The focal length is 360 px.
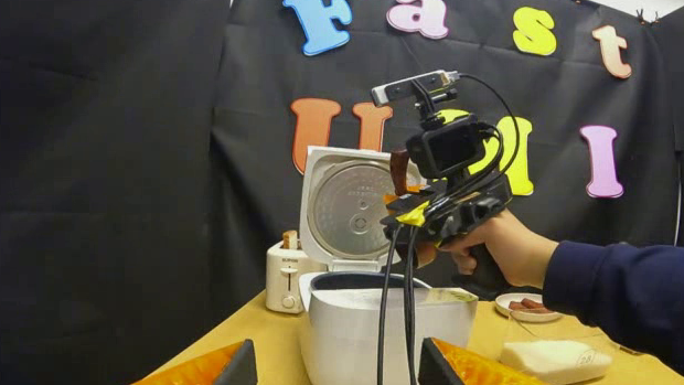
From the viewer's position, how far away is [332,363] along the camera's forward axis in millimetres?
372

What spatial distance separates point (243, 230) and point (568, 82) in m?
1.27

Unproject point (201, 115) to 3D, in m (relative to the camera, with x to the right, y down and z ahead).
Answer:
(-0.422, -0.261, 0.970)

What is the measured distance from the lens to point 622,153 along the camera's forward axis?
0.97 m

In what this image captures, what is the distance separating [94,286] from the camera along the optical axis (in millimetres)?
643

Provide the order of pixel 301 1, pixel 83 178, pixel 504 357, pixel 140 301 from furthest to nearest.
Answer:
pixel 301 1 → pixel 140 301 → pixel 83 178 → pixel 504 357

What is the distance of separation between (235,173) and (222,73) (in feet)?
1.23

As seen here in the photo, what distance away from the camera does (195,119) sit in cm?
95.2

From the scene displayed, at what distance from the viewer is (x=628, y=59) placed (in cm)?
98.8

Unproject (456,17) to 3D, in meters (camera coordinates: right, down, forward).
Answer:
(0.403, -0.712, 1.063)

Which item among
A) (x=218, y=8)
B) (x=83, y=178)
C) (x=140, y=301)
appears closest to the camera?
(x=83, y=178)

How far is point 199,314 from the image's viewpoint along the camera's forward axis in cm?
98.5

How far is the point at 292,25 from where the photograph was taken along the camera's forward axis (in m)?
1.08

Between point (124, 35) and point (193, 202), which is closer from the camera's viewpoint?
point (124, 35)

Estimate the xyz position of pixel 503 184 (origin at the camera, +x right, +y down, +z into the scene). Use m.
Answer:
(0.178, -0.010, 0.359)

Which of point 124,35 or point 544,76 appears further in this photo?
point 544,76

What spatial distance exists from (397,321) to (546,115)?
3.413ft

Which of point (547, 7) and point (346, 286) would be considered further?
point (547, 7)

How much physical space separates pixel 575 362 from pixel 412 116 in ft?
2.96

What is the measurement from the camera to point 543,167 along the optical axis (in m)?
1.03

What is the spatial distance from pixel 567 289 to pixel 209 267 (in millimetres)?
1018

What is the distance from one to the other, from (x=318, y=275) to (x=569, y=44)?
1.30 m

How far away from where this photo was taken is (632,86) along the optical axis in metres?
0.98
